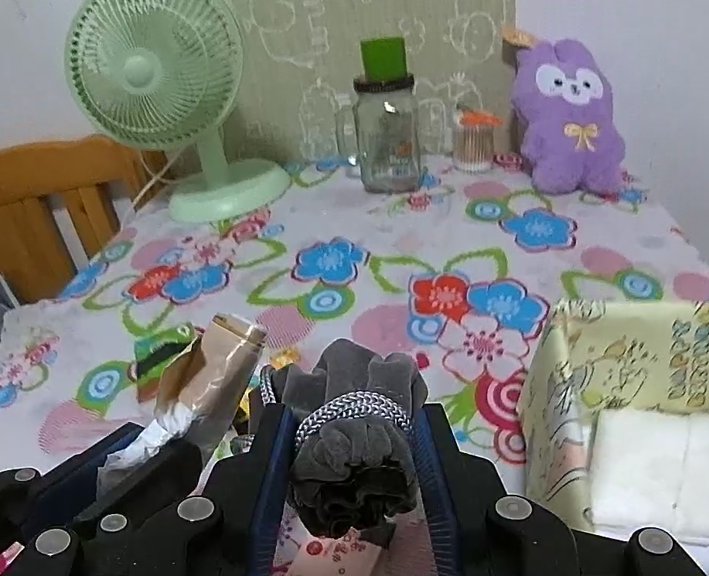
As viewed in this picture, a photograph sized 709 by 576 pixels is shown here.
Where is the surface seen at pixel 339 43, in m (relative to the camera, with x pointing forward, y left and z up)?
(0.598, 0.020, 0.338)

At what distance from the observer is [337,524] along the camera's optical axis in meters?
0.113

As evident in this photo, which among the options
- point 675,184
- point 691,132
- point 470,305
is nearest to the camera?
point 470,305

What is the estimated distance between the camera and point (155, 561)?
0.202 feet

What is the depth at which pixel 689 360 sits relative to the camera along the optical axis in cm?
21.0

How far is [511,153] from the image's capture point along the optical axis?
0.647 meters

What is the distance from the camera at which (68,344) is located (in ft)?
1.306

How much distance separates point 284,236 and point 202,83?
18.8cm

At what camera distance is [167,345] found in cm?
33.9

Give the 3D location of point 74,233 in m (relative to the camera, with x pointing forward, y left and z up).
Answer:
(0.809, 0.544, 0.109)

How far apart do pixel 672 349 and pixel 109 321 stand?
45.9 cm

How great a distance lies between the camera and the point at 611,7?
1.659 ft

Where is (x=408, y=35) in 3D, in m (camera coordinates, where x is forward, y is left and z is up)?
(0.581, -0.074, 0.343)

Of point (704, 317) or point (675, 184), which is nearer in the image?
point (704, 317)

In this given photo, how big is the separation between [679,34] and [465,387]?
622 millimetres

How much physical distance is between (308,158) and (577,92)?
0.398 m

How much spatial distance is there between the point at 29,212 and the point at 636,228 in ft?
3.292

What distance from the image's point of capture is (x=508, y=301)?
376 millimetres

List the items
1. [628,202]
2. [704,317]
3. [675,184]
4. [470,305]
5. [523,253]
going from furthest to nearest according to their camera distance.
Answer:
[675,184]
[628,202]
[523,253]
[470,305]
[704,317]

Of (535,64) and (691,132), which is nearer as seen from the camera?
(535,64)

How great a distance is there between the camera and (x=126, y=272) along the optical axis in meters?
0.496

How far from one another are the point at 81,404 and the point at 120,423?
62mm

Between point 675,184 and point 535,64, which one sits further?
point 675,184
